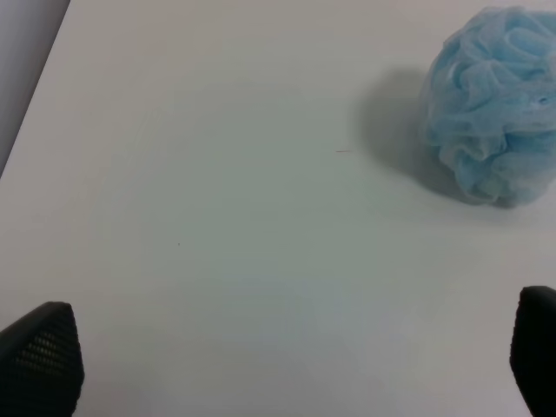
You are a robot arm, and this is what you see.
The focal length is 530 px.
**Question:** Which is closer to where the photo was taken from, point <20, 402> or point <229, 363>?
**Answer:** point <20, 402>

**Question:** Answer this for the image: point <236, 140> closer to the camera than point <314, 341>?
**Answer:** No

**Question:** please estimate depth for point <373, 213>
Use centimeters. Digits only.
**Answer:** 42.0

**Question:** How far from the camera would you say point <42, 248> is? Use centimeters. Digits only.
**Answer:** 41.2

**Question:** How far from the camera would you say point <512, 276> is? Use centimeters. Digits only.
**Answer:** 38.7

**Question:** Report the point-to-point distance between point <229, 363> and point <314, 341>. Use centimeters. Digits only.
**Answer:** 6.0

